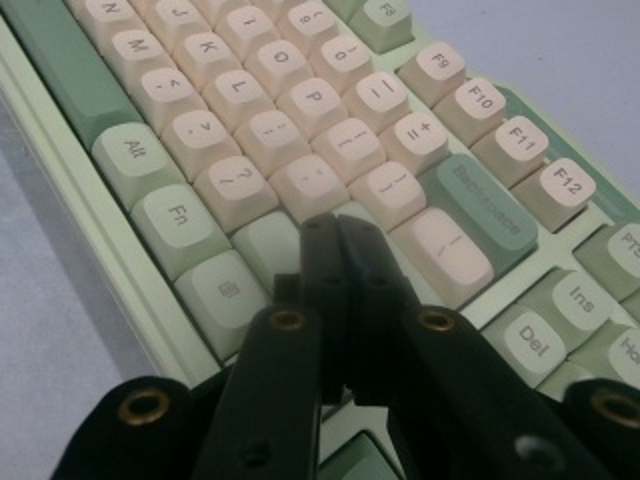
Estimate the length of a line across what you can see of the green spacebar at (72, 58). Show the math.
Real size: about 1.7 cm
Edge pixels: (43, 77), (92, 46)
Size in pixels = sqrt((92 - 43)^2 + (77 - 46)^2) = 58 px
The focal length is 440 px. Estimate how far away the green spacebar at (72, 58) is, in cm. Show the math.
Distance = focal length * real size / size in pixels = 440 * 1.7 / 58 = 12.9 cm
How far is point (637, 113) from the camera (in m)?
0.227
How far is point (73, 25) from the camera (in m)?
0.134
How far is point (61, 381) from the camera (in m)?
0.111
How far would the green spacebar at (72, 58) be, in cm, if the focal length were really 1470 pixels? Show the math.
Distance = focal length * real size / size in pixels = 1470 * 1.7 / 58 = 43.1 cm
